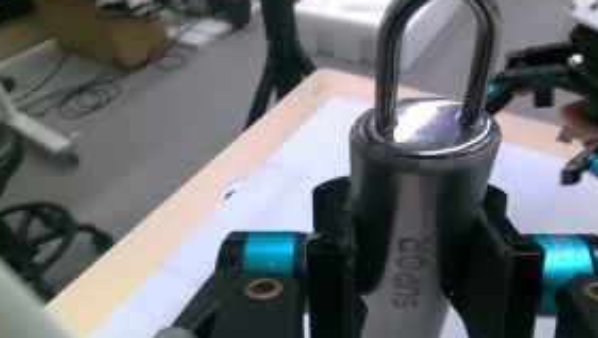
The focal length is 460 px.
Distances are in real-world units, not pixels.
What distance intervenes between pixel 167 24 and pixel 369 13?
39.73 inches

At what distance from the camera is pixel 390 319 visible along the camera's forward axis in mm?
106

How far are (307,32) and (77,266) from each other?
1.362 m

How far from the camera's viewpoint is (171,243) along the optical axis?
579 mm

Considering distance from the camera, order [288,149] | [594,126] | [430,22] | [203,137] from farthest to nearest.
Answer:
1. [430,22]
2. [203,137]
3. [288,149]
4. [594,126]

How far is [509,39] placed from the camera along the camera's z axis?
209.7 centimetres

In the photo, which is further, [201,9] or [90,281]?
[201,9]

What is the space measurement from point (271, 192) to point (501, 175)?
31.0cm

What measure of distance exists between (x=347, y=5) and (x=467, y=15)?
72.4 centimetres

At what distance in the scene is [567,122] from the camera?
0.417 m

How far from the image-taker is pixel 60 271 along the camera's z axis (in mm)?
1377

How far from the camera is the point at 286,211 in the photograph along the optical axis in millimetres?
590

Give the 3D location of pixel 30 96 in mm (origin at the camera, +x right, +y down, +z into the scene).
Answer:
(-1111, -299, 2108)

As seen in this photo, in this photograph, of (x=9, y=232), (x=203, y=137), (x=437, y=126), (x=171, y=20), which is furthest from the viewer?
(x=171, y=20)

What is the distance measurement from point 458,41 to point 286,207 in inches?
74.58

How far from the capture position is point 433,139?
80 mm

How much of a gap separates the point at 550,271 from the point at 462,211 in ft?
0.060

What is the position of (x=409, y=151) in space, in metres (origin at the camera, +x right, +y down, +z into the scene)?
(0.019, -0.003, 0.078)

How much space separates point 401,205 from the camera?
0.269 ft

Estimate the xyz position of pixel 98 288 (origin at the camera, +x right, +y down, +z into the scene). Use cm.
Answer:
(-22.1, 13.4, 54.2)

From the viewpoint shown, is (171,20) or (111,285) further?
(171,20)

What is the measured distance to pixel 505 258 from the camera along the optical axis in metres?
0.074

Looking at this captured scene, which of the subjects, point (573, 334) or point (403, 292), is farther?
point (403, 292)
